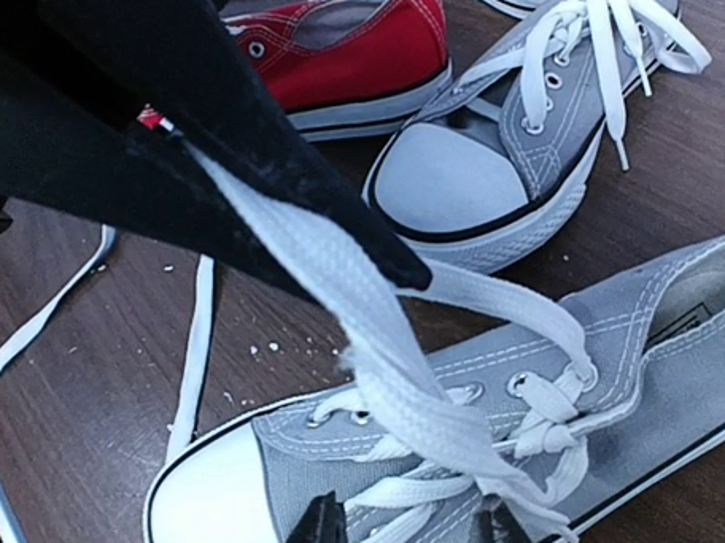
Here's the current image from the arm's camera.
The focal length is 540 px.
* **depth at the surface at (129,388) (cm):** 24.5
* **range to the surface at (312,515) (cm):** 8.6
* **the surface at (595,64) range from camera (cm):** 22.0
